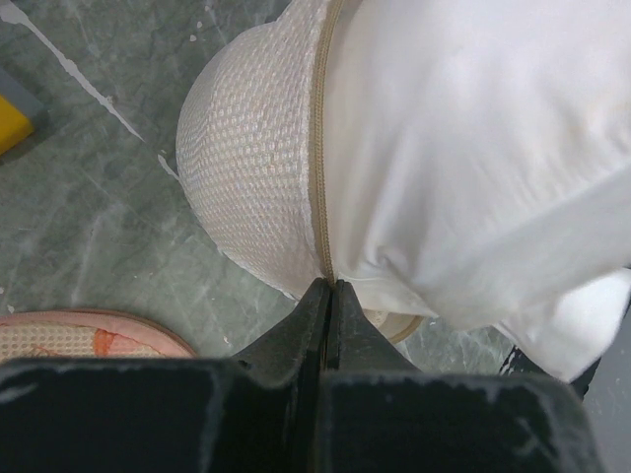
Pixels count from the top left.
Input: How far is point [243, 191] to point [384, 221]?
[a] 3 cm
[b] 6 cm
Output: [b]
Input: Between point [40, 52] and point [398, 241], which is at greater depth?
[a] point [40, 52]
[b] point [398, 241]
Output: [a]
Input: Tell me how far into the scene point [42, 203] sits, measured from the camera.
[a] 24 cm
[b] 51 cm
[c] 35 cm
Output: [a]
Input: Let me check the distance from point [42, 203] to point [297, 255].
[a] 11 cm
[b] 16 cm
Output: [b]
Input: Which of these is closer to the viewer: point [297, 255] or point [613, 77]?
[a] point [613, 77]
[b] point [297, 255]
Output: [a]
